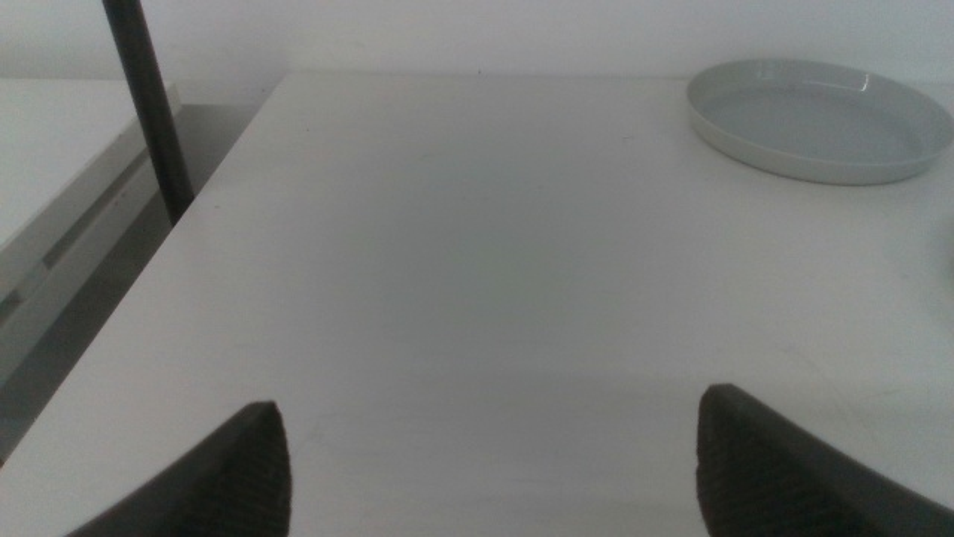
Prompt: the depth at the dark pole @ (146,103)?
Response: 15.4 in

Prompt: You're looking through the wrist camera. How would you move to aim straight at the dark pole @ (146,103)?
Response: left by 7.6 in and up by 0.6 in

